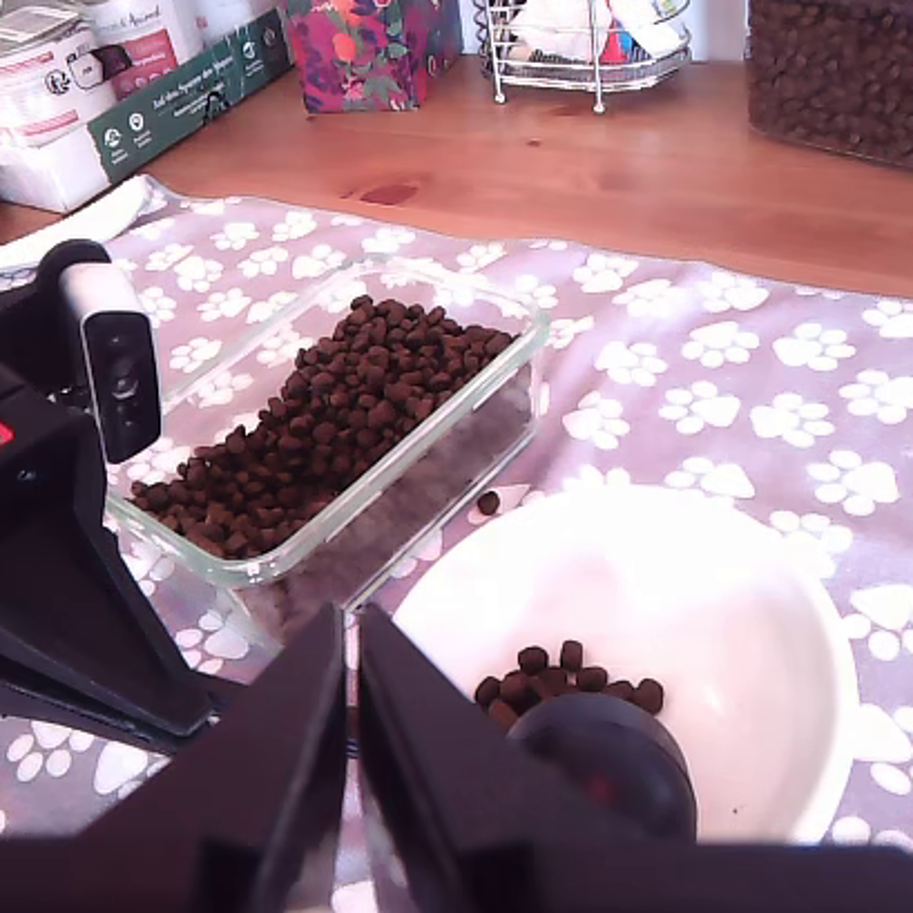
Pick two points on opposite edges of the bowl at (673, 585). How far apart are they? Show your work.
Actual size: about 11.8 cm
Edges: (483, 528), (849, 755)
Size in the image = sqrt((849 - 483)^2 + (755 - 528)^2) = 431 px
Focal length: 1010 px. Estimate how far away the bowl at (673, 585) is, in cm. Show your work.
Depth = focal length * actual size / size in the image = 1010 * 11.8 / 431 = 27.7 cm
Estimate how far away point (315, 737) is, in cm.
9.5
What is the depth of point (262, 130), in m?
0.805
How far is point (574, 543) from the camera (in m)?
0.305
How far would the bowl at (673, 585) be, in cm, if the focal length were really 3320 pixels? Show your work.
Depth = focal length * actual size / size in the image = 3320 * 11.8 / 431 = 90.9 cm
